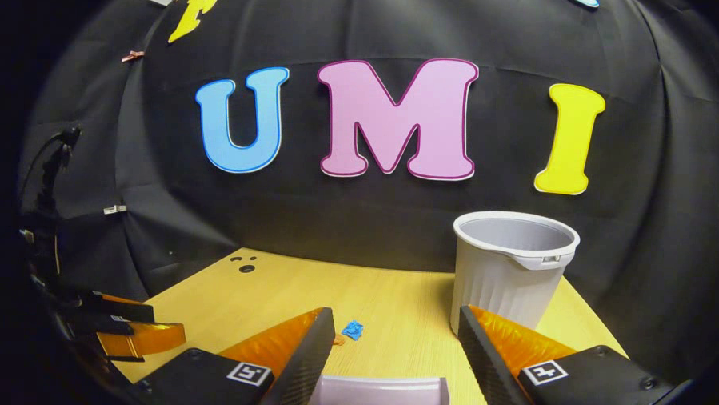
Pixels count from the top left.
<question>Let me know the depth of pixel [437, 308]. [cm] Number only.</question>
<answer>51</answer>
<question>which is deeper pixel [203, 299] or pixel [546, 223]</question>
<answer>pixel [203, 299]</answer>
<question>is pixel [397, 260] further away than 110 centimeters from cam</question>
<answer>No.</answer>
<question>What's the depth to pixel [355, 240]? [cm] Number only.</question>
<answer>66</answer>
<question>Can you tell how far pixel [589, 90] is from the camera? [cm] Number only.</question>
<answer>35</answer>
<question>Let me know the depth of pixel [545, 163]. [cm] Number only.</question>
<answer>45</answer>
